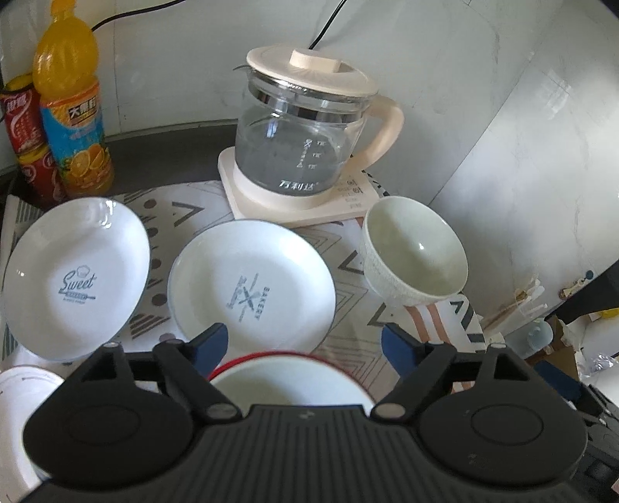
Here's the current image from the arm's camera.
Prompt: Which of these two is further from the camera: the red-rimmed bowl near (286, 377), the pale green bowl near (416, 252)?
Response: The pale green bowl

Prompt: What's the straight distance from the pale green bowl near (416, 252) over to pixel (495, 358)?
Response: 33 cm

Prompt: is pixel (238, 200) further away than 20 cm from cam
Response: Yep

